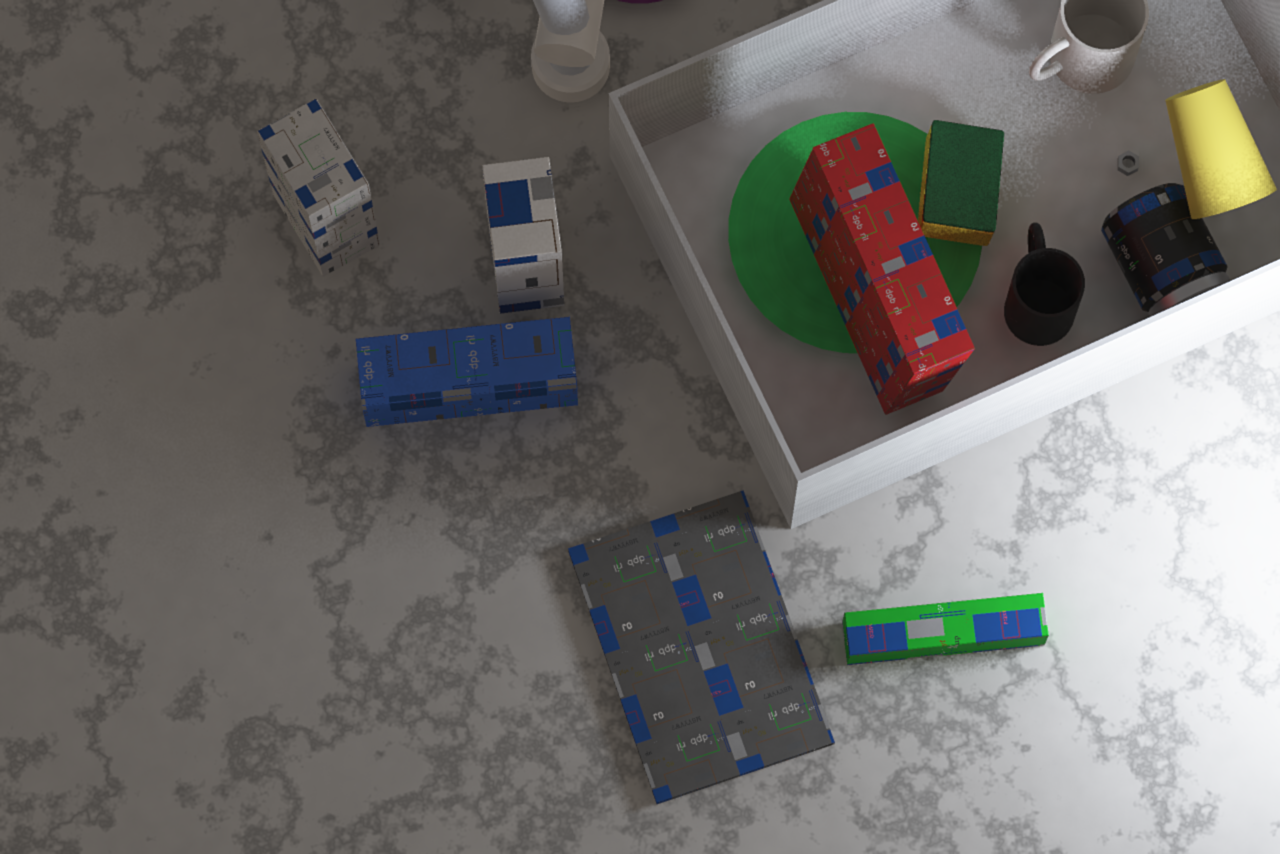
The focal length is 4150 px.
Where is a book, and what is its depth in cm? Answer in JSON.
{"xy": [700, 647], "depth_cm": 378.1}
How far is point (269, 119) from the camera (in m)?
3.929
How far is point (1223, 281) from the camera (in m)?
3.807
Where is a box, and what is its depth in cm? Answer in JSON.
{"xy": [319, 187], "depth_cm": 372.4}
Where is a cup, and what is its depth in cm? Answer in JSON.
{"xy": [1216, 151], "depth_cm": 376.2}
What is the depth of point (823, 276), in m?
3.856
